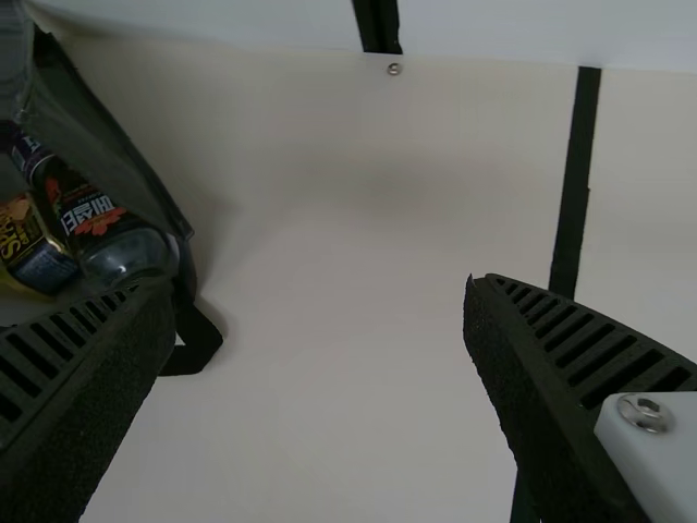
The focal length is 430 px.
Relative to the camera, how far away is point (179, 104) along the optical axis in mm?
443

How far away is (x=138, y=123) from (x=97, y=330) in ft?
1.398

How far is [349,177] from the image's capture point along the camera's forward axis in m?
0.376

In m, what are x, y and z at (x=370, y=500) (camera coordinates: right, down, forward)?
(0.015, 0.166, 0.293)

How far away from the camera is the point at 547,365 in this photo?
7.8cm

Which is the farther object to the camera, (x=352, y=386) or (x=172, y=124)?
(x=172, y=124)

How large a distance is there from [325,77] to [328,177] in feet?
0.359

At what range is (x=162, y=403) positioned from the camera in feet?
1.130

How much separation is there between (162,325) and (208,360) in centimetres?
25.0

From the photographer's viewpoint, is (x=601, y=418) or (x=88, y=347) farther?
(x=88, y=347)

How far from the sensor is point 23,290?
1.162ft

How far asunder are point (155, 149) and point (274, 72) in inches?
5.67

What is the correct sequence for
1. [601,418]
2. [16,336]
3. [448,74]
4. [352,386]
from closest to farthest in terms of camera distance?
[601,418] < [16,336] < [352,386] < [448,74]

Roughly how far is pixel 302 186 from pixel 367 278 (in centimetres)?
10.5

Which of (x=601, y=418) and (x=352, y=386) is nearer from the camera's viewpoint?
(x=601, y=418)

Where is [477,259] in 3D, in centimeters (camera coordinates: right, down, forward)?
(9.9, -0.1, 33.1)

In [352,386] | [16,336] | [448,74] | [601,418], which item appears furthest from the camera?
[448,74]

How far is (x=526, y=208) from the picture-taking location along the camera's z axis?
0.335m

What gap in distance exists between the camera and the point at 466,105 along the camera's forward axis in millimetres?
374

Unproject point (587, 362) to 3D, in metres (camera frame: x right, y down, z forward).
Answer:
(0.043, 0.018, 0.077)

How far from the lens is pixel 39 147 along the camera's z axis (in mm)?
378

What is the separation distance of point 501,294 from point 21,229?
411 millimetres

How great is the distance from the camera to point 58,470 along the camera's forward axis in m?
0.066
